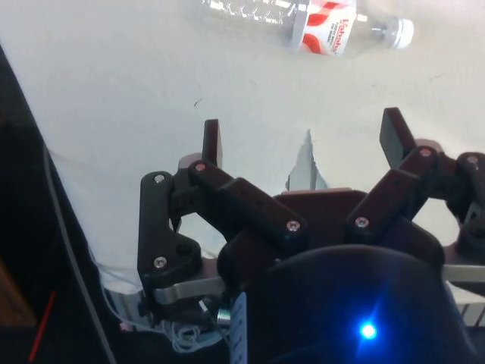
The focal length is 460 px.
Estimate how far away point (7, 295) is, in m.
1.036
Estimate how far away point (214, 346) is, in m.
1.085
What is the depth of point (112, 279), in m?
0.890
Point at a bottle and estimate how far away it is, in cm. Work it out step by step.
Pixel: (320, 26)
Edges: (223, 28), (413, 28)
Apparent size = 413 − 223 = 190 px
Actual size ≈ 20.8 cm
Depth = focal length × actual size / apparent size = 460 × 20.8 / 190 = 50.4 cm
